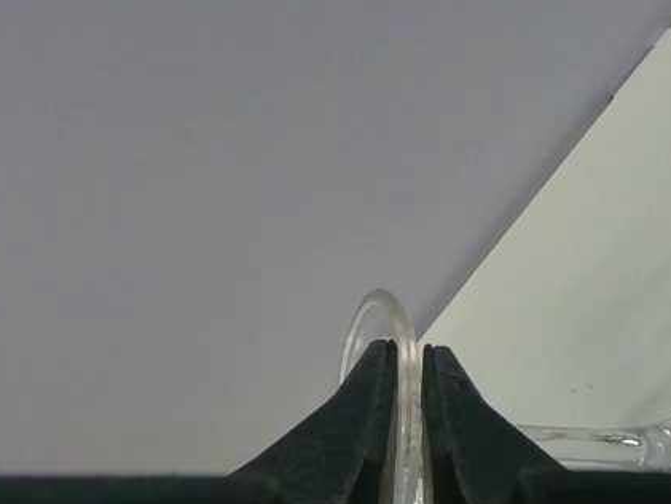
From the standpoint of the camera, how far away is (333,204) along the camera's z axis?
585 millimetres

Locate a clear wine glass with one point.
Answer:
(644, 441)

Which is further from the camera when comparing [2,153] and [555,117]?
[555,117]

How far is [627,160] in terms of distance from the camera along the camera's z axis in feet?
1.737

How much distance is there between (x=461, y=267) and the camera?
0.687 metres

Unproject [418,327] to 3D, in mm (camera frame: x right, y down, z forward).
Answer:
(91, 82, 743)

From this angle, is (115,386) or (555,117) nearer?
(555,117)

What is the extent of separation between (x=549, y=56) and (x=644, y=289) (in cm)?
19.4

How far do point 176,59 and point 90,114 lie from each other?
0.224 ft

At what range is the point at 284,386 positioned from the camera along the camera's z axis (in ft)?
2.519

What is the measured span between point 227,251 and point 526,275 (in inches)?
10.36

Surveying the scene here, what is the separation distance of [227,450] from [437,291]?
33.0 cm

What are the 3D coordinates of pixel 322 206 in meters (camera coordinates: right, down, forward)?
(-0.009, -0.038, 0.584)

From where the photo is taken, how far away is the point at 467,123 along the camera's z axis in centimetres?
55.4

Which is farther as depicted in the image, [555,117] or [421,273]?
[421,273]

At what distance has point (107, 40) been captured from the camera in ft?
1.449

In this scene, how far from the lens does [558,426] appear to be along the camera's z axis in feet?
1.792

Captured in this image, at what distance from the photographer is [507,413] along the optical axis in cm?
60.6
